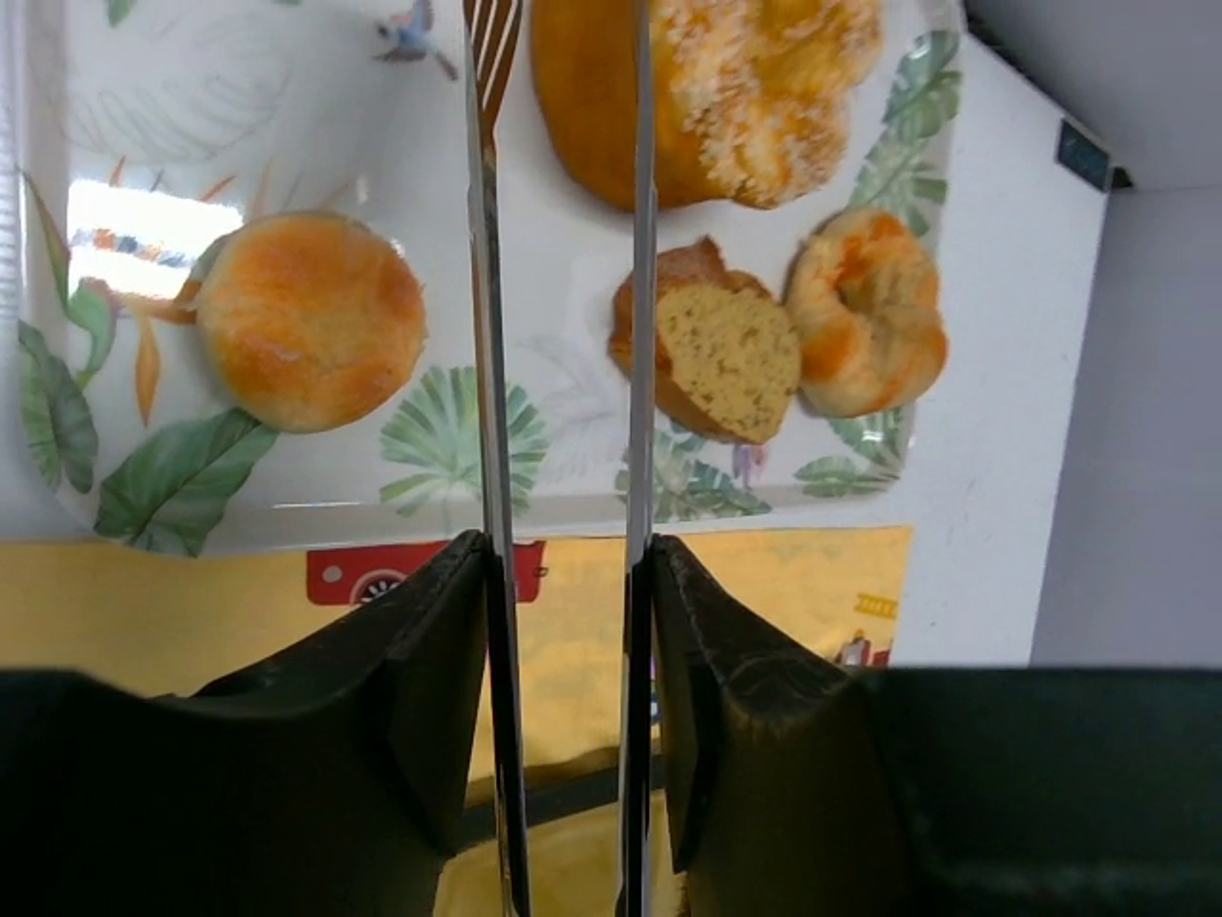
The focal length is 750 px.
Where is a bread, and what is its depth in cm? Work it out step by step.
Location: (308, 300)
Edge pixels: (249, 223), (373, 409)
Apparent span = √((373 − 249)² + (409 − 223)²) = 224 px
True span ≈ 6.4 cm
Depth = focal length × true span ÷ apparent span = 750 × 6.4 ÷ 224 = 21.4 cm
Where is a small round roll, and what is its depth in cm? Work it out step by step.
Location: (863, 285)
Edge pixels: (847, 211), (883, 410)
Apparent span = √((883 − 847)² + (410 − 211)²) = 202 px
True span ≈ 10.7 cm
Depth = focal length × true span ÷ apparent span = 750 × 10.7 ÷ 202 = 39.7 cm
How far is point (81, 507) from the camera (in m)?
0.218
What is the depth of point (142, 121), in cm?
21.4
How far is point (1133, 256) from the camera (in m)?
0.681
